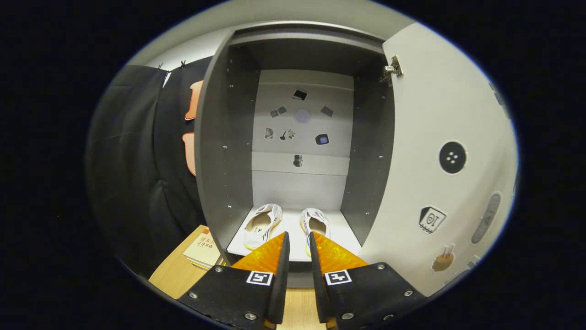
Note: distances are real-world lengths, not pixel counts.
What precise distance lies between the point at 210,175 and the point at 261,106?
13.92 inches

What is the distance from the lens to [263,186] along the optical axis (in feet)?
1.76

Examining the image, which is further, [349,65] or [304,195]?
[304,195]

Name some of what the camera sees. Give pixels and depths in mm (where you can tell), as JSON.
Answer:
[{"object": "book", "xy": [203, 250], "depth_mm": 439}, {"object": "grey cabinet", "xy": [229, 151], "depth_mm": 334}, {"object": "wooden table", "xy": [176, 274]}, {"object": "hinge", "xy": [393, 68]}]

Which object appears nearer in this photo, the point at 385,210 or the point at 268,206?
the point at 385,210

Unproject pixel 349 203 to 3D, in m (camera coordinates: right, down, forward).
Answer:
(0.174, 0.123, 0.469)

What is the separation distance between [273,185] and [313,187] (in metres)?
0.15

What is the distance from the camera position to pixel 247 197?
481 mm

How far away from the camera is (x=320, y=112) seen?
0.49m

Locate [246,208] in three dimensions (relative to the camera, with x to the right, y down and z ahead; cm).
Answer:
(-16.8, 14.5, 47.0)

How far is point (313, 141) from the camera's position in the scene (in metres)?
0.51

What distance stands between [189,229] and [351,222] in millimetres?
1121

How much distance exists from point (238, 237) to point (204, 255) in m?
0.27

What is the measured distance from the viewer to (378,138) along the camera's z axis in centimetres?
30.9

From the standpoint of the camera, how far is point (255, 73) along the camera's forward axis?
402 mm

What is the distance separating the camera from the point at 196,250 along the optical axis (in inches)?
16.74

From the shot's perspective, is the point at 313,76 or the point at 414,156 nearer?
the point at 414,156

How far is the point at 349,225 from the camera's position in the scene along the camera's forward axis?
1.450 ft
